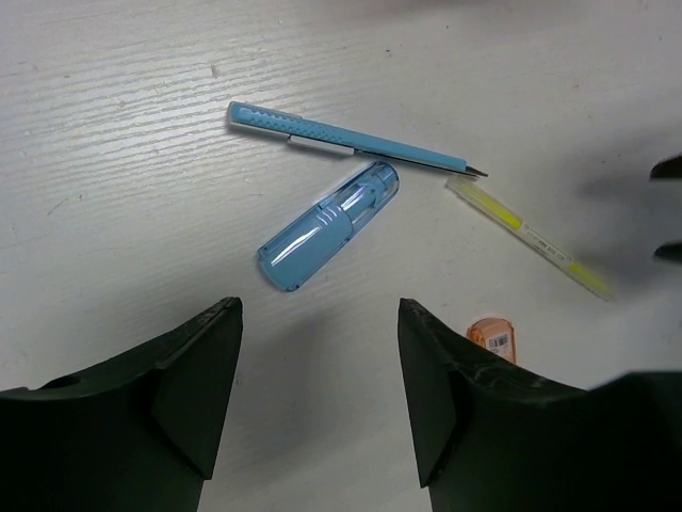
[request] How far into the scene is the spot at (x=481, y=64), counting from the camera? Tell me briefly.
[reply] Depth: 9.3 inches.
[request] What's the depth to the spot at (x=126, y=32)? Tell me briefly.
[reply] The spot at (x=126, y=32) sits about 7.2 inches away.
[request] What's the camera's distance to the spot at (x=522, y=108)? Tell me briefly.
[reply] 9.8 inches from the camera.
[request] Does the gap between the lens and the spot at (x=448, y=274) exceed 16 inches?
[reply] No.
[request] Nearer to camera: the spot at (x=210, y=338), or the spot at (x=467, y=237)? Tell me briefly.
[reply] The spot at (x=210, y=338) is in front.
